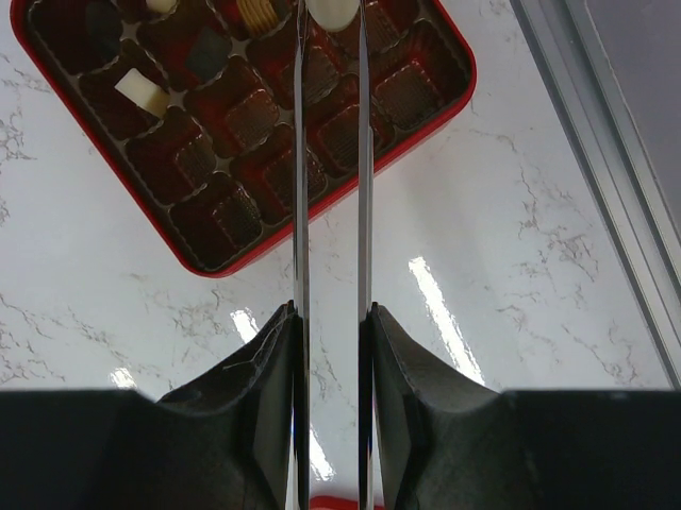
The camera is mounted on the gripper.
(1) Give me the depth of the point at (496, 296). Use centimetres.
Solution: It's about 26.9 centimetres away.
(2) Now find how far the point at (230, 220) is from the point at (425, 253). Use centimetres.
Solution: It's about 12.9 centimetres.
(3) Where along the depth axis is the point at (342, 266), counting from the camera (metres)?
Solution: Roughly 0.275 metres.
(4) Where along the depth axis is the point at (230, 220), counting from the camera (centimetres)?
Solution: Around 27.3 centimetres.
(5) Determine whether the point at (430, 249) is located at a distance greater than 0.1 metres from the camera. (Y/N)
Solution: Y
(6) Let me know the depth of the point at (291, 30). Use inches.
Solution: That's 8.7 inches.
